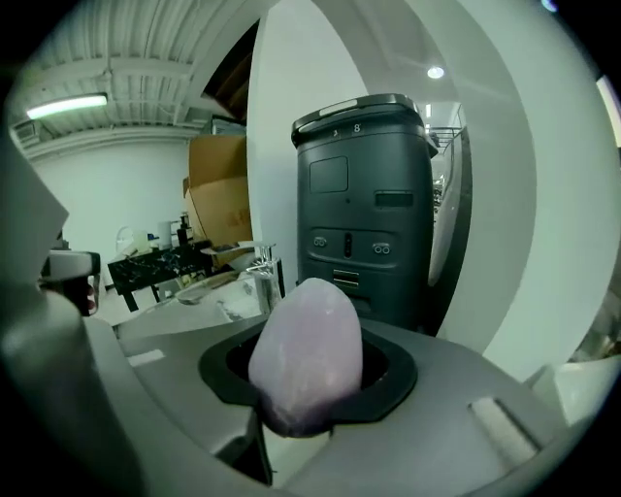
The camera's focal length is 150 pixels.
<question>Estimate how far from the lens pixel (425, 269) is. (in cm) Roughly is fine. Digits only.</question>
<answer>44</answer>
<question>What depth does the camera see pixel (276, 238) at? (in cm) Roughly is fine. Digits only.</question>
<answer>77</answer>
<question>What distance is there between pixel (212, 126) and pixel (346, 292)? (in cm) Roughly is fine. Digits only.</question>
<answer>180</answer>
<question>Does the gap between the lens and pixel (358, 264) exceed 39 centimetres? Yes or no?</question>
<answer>Yes</answer>
